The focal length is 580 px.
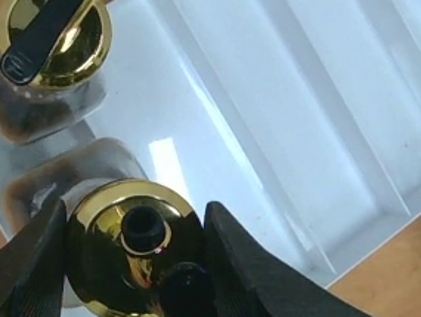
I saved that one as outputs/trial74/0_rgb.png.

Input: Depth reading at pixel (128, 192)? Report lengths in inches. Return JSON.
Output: {"result_in": 5.5}
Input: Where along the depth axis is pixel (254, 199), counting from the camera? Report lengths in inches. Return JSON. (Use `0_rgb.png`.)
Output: {"result_in": 18.5}
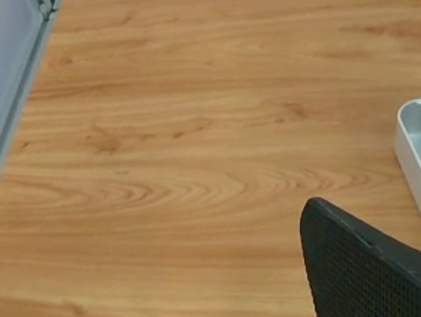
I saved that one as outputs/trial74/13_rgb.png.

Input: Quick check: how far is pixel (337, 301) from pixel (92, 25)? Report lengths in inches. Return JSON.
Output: {"result_in": 24.1}
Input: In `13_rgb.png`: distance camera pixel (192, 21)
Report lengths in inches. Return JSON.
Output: {"result_in": 25.9}
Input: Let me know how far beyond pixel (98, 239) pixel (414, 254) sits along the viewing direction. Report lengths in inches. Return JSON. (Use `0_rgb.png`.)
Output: {"result_in": 15.4}
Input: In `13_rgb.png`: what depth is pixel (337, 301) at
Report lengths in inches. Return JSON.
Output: {"result_in": 5.0}
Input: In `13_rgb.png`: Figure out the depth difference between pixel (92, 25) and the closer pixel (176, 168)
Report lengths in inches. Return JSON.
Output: {"result_in": 5.8}
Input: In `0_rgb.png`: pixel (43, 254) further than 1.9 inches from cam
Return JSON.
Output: {"result": true}
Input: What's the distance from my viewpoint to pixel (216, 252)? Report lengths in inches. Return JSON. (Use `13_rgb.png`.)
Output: {"result_in": 18.7}
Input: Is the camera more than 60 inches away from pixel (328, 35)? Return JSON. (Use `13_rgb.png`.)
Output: {"result": false}
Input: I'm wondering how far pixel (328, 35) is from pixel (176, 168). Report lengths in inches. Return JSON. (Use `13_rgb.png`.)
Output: {"result_in": 8.7}
